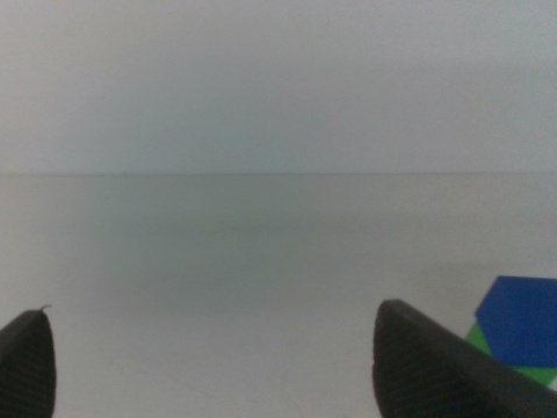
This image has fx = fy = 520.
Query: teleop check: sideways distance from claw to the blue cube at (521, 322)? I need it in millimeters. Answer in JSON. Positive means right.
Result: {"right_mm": 234}
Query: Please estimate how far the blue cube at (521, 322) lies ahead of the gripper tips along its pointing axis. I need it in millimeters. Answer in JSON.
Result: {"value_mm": 225}
